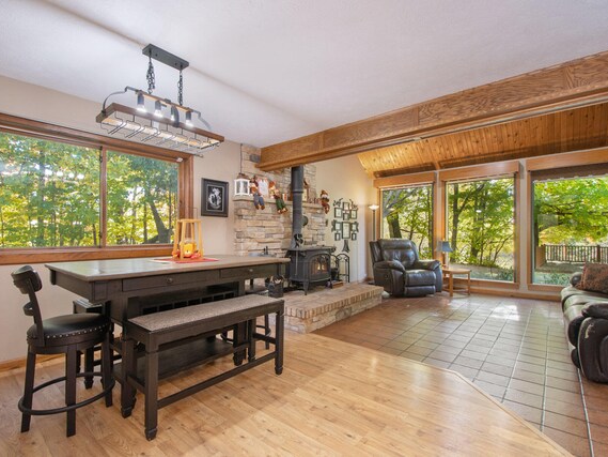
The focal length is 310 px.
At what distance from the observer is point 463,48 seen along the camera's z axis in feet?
7.15

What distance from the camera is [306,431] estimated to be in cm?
180

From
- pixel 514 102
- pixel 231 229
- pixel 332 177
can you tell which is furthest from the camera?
pixel 332 177

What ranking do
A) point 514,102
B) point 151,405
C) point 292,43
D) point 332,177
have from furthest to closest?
point 332,177 > point 514,102 > point 292,43 > point 151,405

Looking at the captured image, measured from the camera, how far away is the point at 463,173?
6.14m

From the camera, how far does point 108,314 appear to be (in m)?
2.12

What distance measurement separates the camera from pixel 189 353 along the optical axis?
2431 mm

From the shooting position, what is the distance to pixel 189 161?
150 inches

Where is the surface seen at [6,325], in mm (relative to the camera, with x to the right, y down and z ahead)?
(-2488, 813, 2570)

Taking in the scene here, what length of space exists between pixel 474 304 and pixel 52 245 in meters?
5.63

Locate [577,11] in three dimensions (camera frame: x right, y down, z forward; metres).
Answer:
(1.58, -1.25, 1.82)

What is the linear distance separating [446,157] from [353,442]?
581 cm

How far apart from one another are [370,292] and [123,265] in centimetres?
358

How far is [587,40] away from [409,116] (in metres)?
1.30

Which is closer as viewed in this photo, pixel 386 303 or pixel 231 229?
pixel 231 229

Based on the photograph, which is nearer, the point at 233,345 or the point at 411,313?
the point at 233,345

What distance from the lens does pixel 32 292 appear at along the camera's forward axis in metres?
1.66

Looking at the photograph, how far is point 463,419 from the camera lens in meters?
1.94

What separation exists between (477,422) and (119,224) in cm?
354

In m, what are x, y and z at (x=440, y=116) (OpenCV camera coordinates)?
(1.26, -1.03, 2.89)

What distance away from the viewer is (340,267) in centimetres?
640

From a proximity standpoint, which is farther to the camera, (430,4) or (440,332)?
(440,332)

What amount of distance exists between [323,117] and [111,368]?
9.60ft
